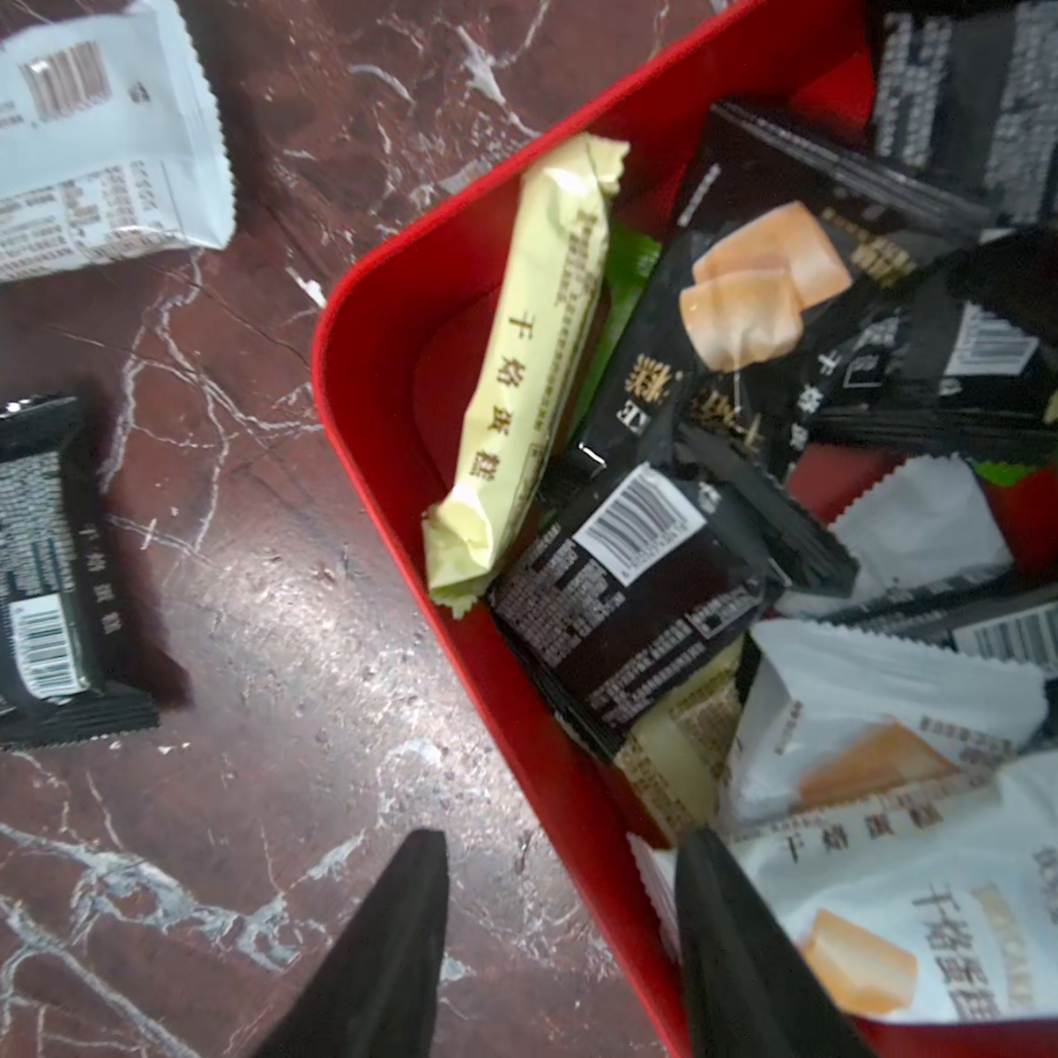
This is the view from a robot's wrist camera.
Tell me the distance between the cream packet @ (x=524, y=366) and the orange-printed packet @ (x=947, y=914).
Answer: 117 millimeters
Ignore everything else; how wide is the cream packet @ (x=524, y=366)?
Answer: 17 millimeters
